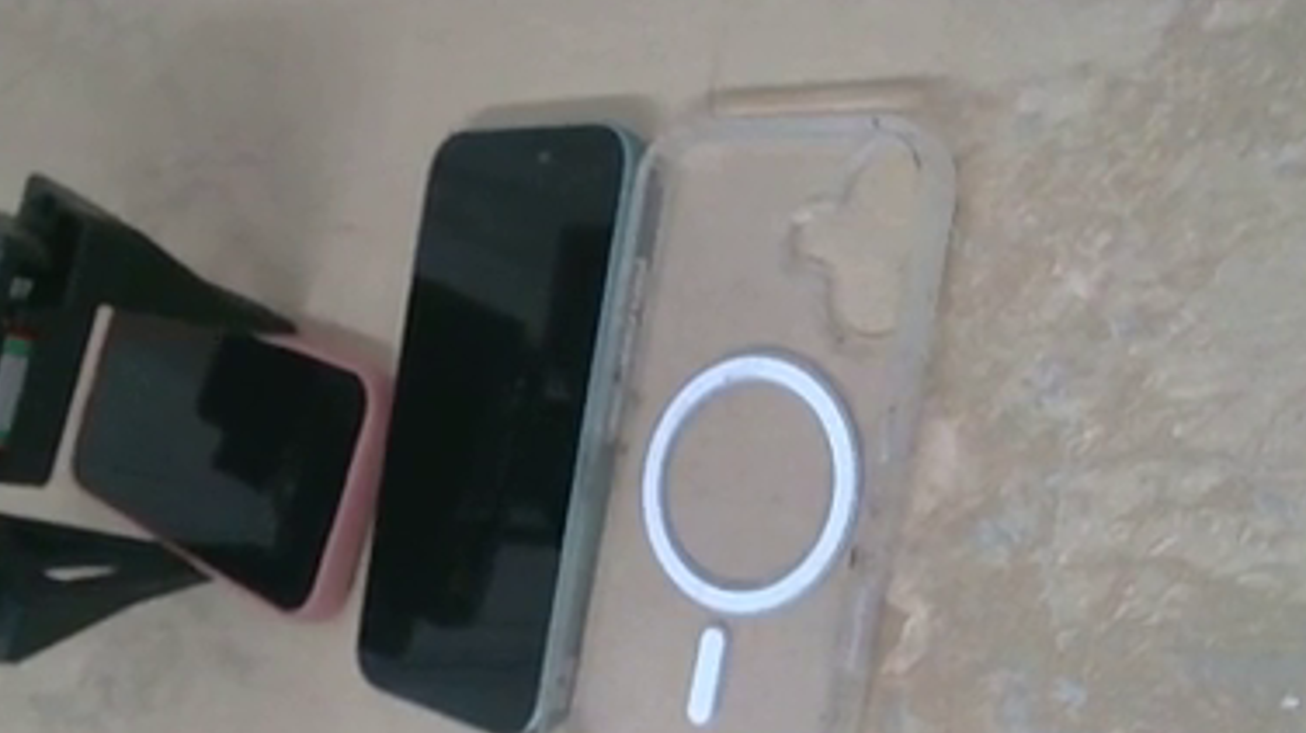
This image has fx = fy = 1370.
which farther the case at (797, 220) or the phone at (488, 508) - The phone.
